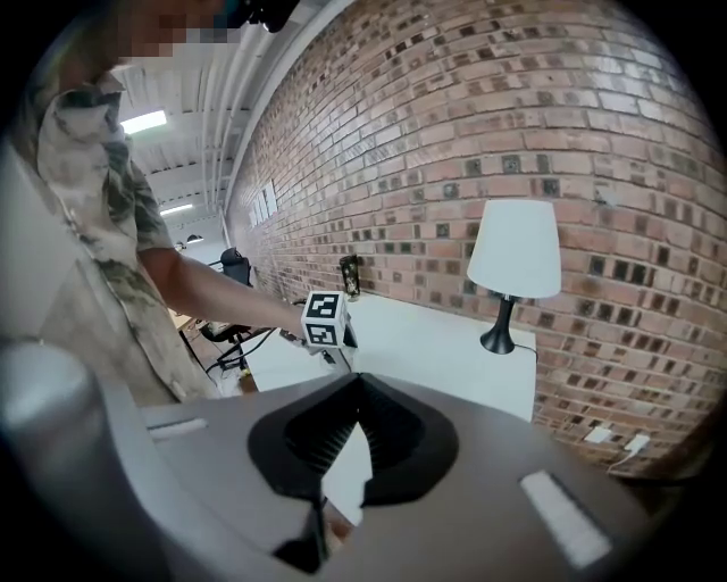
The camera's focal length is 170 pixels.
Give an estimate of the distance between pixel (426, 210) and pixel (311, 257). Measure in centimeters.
Around 86.3 centimeters
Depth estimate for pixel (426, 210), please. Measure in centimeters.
Around 52.0 centimeters
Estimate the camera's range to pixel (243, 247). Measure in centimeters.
Around 328.1 centimeters
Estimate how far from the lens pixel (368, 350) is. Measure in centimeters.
Around 47.1 centimeters
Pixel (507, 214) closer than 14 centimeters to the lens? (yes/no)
No
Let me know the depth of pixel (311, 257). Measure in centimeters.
Around 116.4 centimeters
